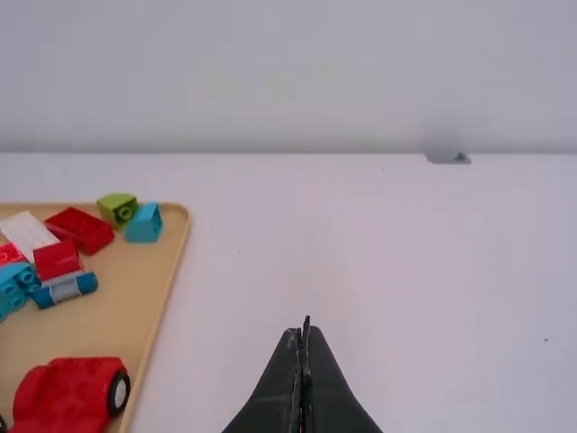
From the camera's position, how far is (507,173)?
0.51 metres

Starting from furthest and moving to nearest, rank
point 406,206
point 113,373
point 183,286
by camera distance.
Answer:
point 406,206
point 183,286
point 113,373

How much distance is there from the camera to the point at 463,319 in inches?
11.99

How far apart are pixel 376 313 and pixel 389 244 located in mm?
96

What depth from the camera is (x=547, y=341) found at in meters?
0.29

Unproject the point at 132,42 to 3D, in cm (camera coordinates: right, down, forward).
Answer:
(-22.0, -23.8, 46.9)

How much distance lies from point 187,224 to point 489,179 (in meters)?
0.41

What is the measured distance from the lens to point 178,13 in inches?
17.77

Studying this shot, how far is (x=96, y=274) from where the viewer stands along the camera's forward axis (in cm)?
33.6

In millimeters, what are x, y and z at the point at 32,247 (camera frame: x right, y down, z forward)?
(-258, 27, 341)

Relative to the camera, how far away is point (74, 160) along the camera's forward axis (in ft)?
1.71

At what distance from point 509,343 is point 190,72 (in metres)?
0.50

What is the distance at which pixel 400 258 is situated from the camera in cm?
36.5

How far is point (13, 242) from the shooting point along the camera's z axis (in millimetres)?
347

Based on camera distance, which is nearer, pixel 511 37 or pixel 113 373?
pixel 113 373

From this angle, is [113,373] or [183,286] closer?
[113,373]

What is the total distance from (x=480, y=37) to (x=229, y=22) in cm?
34.2

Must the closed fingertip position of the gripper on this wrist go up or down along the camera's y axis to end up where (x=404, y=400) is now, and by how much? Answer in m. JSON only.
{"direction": "down", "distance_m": 0.095}

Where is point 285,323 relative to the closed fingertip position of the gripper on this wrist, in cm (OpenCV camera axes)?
(-1.0, 5.4, 20.6)

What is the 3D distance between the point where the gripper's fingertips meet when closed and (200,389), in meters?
0.20

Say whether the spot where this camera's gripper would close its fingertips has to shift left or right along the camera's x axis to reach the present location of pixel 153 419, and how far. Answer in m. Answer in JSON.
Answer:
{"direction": "left", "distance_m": 0.097}

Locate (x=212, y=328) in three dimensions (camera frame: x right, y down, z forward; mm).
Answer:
(-70, 91, 294)

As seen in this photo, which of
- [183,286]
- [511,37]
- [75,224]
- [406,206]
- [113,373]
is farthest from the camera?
[511,37]

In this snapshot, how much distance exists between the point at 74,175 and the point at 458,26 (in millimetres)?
565

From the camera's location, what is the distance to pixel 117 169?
501 mm

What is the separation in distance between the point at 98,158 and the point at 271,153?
0.857 feet

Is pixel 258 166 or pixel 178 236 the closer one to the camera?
pixel 178 236
